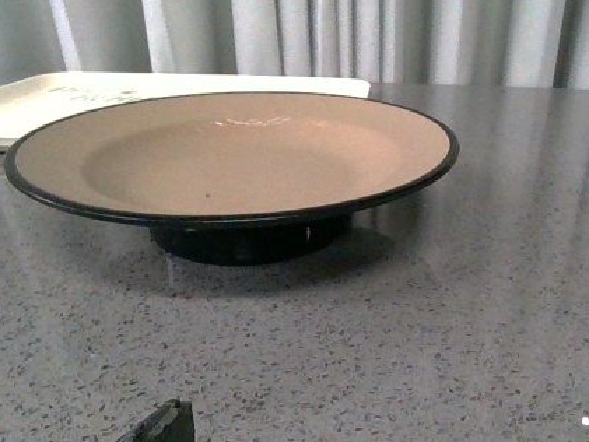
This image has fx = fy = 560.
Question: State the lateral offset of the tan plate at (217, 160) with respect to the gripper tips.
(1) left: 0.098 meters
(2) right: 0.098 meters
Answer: 1

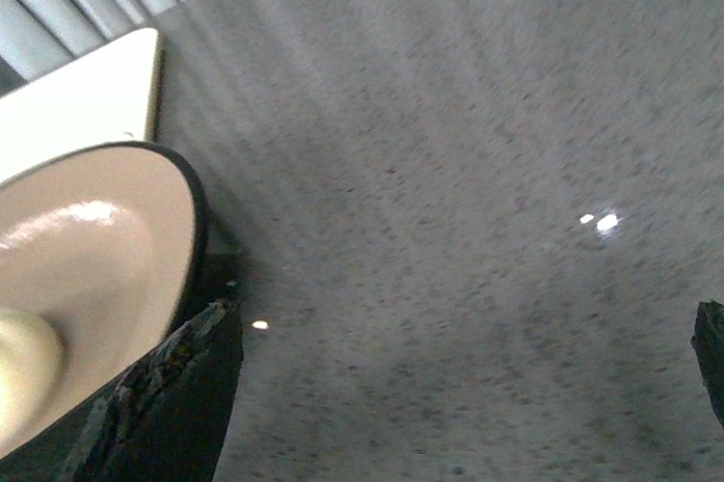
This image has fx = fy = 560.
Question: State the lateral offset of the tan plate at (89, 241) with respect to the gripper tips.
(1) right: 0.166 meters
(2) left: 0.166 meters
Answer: 2

